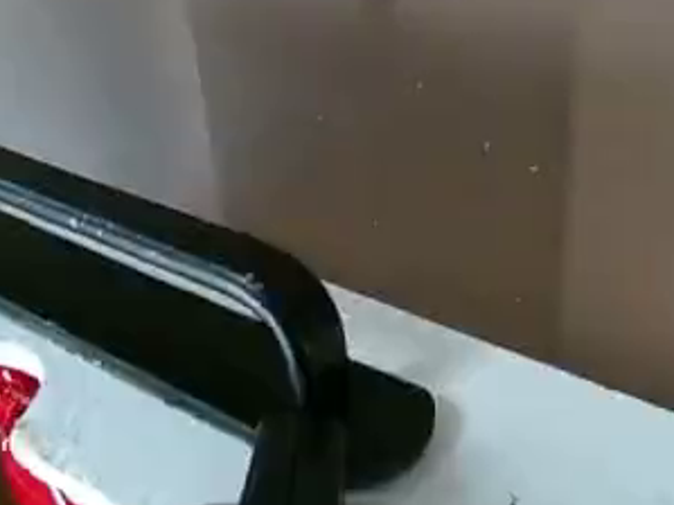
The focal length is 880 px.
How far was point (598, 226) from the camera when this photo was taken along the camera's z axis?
302 mm

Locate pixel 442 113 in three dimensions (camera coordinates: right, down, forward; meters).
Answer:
(0.039, -0.051, 0.317)

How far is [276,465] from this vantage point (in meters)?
0.135

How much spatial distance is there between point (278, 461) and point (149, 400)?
0.053 meters

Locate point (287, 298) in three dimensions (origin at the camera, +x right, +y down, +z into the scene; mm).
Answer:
(-9, 8, 160)

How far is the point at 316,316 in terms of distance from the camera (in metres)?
0.161

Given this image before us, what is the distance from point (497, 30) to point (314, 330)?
164mm

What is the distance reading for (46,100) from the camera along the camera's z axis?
0.473 meters

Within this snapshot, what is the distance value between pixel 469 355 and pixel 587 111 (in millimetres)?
125

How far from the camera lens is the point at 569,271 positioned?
0.319m

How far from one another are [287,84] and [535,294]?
0.130 m

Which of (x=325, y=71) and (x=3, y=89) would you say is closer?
(x=325, y=71)

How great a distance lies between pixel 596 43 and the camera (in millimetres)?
267

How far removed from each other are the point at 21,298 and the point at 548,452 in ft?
0.390

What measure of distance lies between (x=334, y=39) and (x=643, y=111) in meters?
0.121

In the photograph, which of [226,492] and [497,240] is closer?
[226,492]

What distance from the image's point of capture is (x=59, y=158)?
49.5 centimetres

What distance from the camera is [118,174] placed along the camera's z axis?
0.466m

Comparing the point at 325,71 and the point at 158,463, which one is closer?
the point at 158,463

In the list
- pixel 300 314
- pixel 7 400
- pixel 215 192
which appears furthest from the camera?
pixel 215 192

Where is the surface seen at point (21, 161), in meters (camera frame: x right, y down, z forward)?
(-0.072, -0.021, 0.200)

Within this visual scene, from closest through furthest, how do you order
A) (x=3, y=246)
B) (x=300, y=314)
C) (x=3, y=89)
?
(x=300, y=314) → (x=3, y=246) → (x=3, y=89)

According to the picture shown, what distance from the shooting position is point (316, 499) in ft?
0.412
